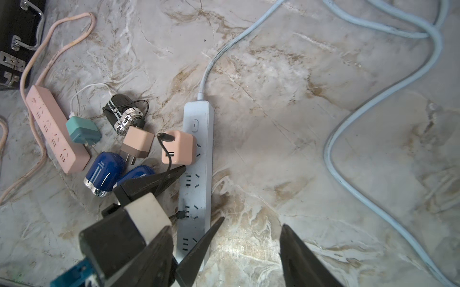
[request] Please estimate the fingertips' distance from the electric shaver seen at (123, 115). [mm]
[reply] about 278 mm
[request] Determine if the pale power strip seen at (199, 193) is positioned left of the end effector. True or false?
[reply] true
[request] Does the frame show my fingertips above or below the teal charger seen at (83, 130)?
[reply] below
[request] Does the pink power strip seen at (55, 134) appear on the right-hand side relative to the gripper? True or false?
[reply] false
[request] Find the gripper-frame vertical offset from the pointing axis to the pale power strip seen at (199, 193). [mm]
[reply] 83 mm down
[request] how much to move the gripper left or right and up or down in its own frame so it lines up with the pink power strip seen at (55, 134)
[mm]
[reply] 351 mm left; 45 mm down
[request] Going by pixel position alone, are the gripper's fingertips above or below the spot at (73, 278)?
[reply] above
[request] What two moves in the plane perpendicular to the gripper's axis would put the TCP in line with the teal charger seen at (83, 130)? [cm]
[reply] 27.2 cm left; 3.0 cm down
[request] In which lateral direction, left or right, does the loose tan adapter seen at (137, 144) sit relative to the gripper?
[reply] left
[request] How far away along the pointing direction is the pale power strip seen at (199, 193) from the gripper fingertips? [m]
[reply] about 0.119 m
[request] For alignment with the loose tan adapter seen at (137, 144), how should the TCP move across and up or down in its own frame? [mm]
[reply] 155 mm left; 38 mm down
